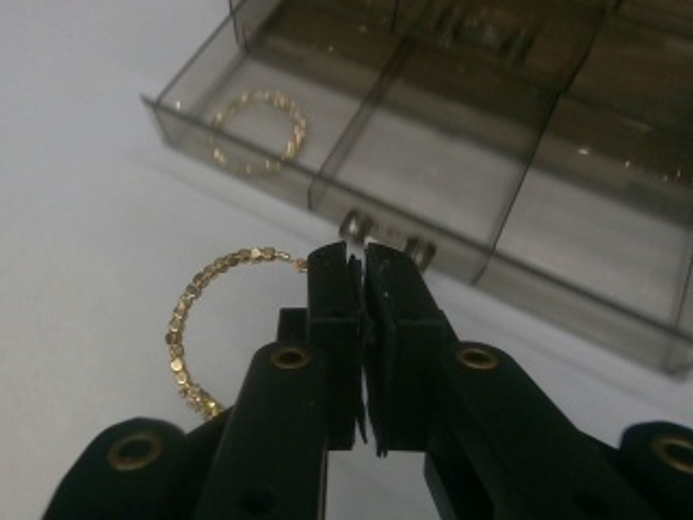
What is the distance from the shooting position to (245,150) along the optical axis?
0.179m

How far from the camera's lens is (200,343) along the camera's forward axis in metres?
0.172

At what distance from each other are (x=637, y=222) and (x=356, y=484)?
0.156 m

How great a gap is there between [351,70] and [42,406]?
0.199m

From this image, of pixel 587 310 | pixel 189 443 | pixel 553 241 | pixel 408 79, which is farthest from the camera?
pixel 408 79

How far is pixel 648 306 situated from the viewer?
0.190 metres

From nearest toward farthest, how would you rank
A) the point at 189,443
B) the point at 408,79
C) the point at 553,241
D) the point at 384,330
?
the point at 189,443, the point at 384,330, the point at 553,241, the point at 408,79

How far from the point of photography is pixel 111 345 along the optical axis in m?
0.170

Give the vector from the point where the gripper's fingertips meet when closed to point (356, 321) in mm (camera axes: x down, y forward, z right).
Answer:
(4, -34, 2)

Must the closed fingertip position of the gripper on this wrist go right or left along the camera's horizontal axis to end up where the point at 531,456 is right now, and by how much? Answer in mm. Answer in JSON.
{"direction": "right", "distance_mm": 21}

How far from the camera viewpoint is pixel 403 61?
23.4 cm

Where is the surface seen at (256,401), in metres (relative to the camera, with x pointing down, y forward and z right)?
(0.019, 0.062, -0.012)

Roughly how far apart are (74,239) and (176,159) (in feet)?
0.184

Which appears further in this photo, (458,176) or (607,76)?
(458,176)

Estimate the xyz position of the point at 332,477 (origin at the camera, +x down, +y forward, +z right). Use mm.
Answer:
(72, 155, -5)

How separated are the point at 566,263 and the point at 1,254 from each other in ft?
0.759

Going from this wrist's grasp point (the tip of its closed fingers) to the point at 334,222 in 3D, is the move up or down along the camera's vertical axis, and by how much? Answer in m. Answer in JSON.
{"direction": "up", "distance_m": 0.022}

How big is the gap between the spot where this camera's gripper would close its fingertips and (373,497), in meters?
0.082

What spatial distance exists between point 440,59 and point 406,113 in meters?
0.037

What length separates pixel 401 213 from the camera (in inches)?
6.62

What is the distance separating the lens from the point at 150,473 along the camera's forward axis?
5.2 cm

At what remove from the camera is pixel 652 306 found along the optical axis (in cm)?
19.0

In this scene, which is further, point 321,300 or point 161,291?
point 161,291

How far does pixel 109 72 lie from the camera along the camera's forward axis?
0.762 ft

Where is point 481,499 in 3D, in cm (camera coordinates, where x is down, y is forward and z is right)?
(3.2, 6.4, 1.8)

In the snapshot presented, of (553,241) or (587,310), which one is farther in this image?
(553,241)

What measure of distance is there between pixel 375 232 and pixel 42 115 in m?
0.173
